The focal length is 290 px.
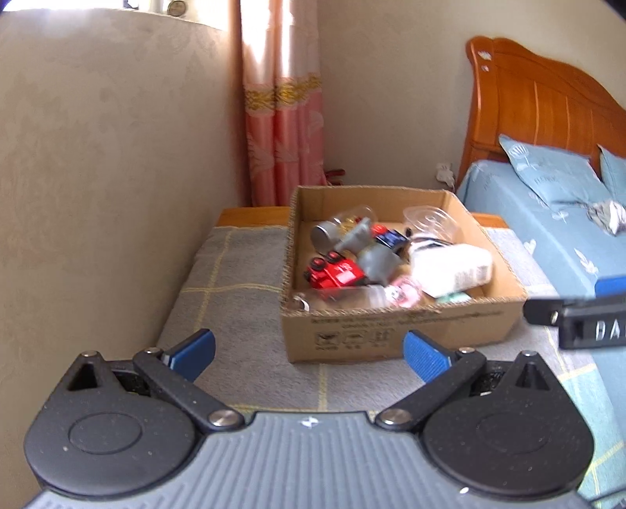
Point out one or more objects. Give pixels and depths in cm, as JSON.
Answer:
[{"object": "cardboard box", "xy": [395, 333], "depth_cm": 24.9}]

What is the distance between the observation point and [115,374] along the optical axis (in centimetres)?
7.8

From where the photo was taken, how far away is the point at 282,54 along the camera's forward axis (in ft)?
1.667

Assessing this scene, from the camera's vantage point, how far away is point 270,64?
51.8 cm

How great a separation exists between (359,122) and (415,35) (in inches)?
20.22

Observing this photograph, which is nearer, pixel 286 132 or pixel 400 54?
pixel 286 132

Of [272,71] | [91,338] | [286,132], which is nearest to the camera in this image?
[91,338]

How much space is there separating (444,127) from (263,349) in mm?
1361

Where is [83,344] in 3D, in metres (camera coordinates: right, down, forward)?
(-0.190, 0.068, 0.183)

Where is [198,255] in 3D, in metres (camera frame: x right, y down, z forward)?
(-0.166, -0.013, 0.416)

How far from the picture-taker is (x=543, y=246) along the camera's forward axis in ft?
2.209

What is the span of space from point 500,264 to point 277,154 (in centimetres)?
54.9

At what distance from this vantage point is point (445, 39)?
909mm

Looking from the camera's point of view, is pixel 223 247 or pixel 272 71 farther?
pixel 272 71

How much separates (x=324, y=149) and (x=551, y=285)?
115.0 cm

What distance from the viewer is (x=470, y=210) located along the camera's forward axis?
3.728 ft

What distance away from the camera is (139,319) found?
0.904 feet

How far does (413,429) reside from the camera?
0.185 ft
